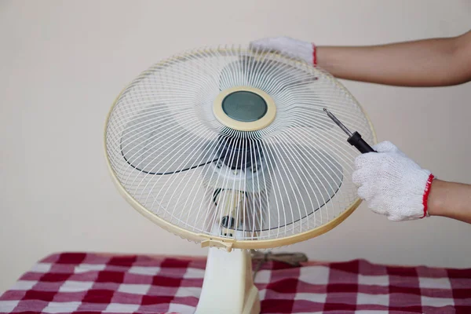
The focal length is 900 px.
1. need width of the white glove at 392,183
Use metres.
0.10 m
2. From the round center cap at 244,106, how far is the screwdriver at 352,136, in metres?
0.17 m
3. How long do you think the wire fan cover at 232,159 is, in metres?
0.41 m
